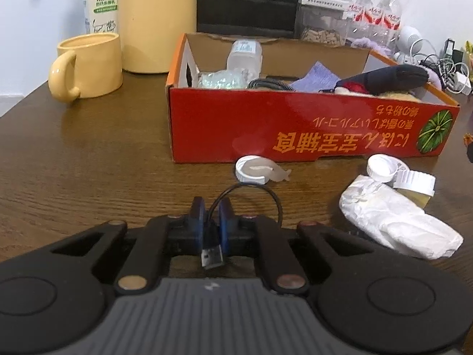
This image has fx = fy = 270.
Operator: If a divider is placed between the yellow mug and the white-capped jar, on which side of it in the image does the yellow mug end up, right or left?
(1) right
(2) left
Robot: 2
Operator: Someone sees this photo directly on a screen. Which half, right or left, should they look at to find the yellow mug?
(1) right
(2) left
Robot: 2
Operator: In a largest-first ranking, would it be wrong to place the white lid ahead of the yellow mug?
(1) yes
(2) no
Robot: 1
Operator: Sweeping your gaze up the frame from its lower edge, which would you notice first, the white lid or the yellow mug?
(1) the yellow mug
(2) the white lid
Robot: 2
Operator: Would the camera flash's light be weaker by the time it reached the white-capped jar than at the yellow mug?
(1) yes
(2) no
Robot: 2
Operator: A curtain drawn sideways across the camera's view hides the white-capped jar sooner than the white lid. Was it drawn from the right or left?
(1) right
(2) left
Robot: 1
